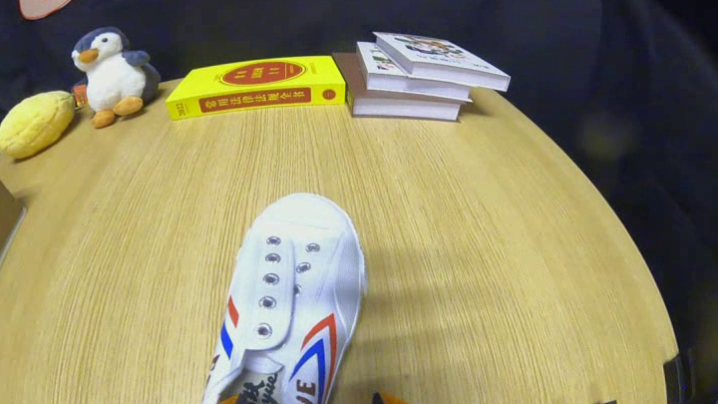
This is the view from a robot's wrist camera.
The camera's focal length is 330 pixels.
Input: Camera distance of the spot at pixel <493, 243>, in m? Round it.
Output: I'd estimate 0.29 metres.
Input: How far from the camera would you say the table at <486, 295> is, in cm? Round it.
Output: 24 centimetres or so.
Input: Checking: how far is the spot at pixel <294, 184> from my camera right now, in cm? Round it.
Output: 33 centimetres from the camera.
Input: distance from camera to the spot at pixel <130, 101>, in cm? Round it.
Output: Somewhere near 43 centimetres.
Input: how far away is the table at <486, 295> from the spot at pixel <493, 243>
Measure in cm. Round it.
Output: About 7 centimetres.
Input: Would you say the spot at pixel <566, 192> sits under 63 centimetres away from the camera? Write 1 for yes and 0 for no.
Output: 1
